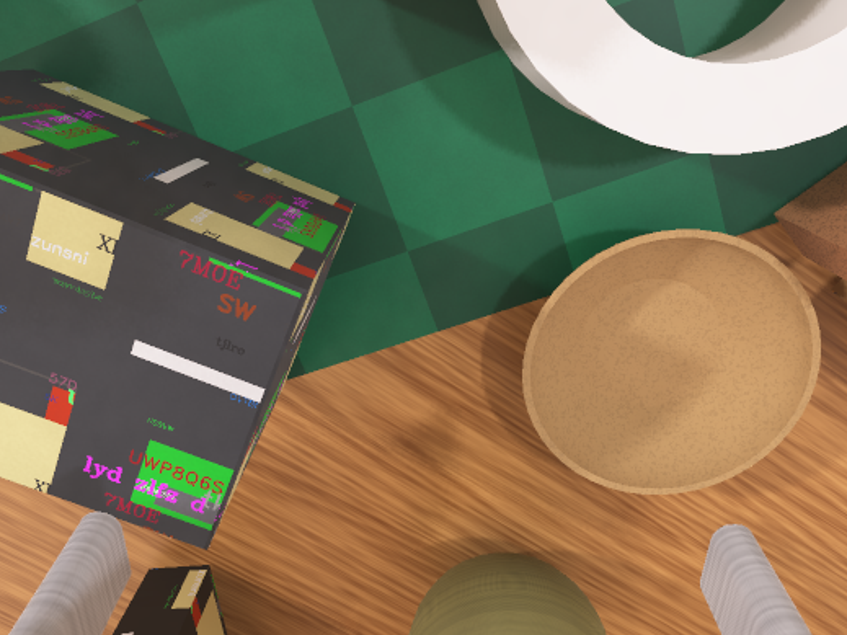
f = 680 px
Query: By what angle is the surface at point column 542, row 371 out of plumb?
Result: 41°
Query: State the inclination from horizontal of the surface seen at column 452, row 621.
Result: 75°
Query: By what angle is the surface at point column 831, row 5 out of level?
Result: 90°
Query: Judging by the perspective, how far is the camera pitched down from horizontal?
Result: 68°
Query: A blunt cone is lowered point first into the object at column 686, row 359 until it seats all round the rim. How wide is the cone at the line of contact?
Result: 3.2 in
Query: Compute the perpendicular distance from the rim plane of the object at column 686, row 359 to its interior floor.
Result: 0.7 in
